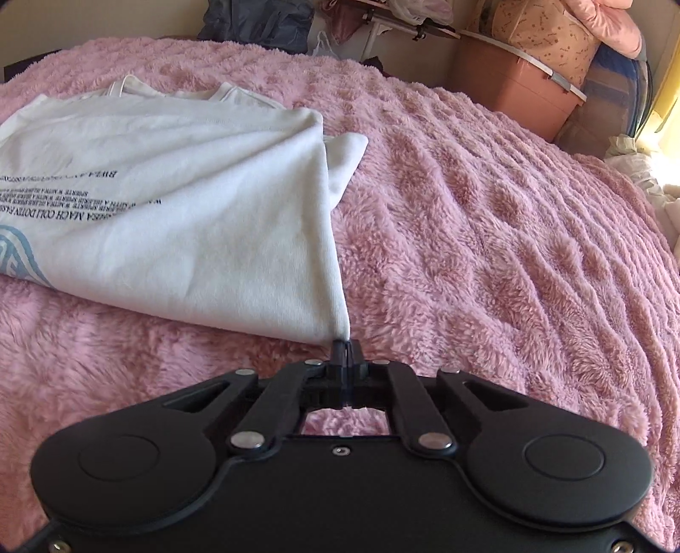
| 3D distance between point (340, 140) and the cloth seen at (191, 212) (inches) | 6.7 |
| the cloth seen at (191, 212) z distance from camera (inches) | 7.2 |
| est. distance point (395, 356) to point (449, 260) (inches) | 4.3 |
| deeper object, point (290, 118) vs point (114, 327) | point (290, 118) |
